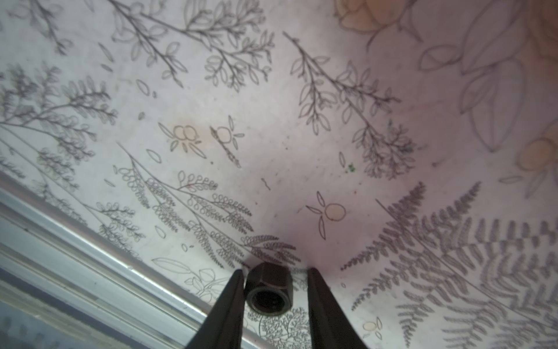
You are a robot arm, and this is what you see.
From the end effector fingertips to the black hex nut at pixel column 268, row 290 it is 0.3 inches.
